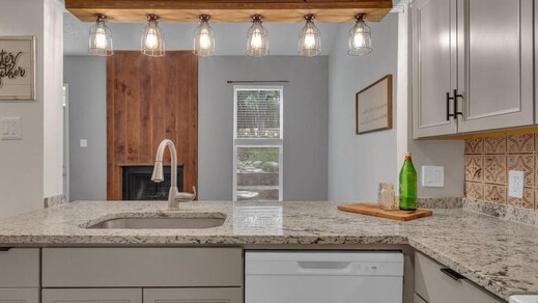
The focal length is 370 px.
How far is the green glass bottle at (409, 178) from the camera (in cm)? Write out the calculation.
Edges: (408, 153), (407, 210)
Real size ≈ 28.4 cm
Apparent size = sqrt((408 - 407)^2 + (210 - 153)^2) = 57 px
Distance from the camera = focal length * real size / apparent size = 370 * 28.4 / 57 = 184.4 cm
